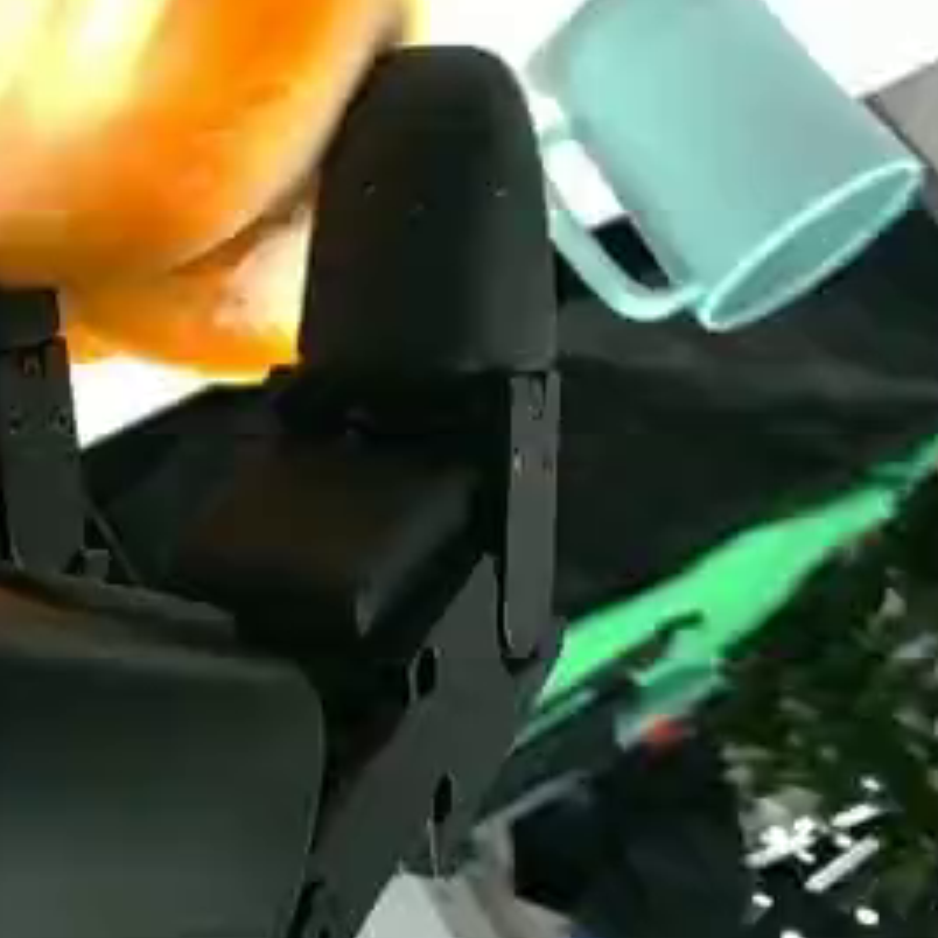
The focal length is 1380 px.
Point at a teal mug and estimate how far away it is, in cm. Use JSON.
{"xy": [747, 166], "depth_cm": 37.5}
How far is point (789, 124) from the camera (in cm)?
37.7
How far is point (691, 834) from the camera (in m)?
3.186
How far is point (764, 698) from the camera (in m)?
4.149
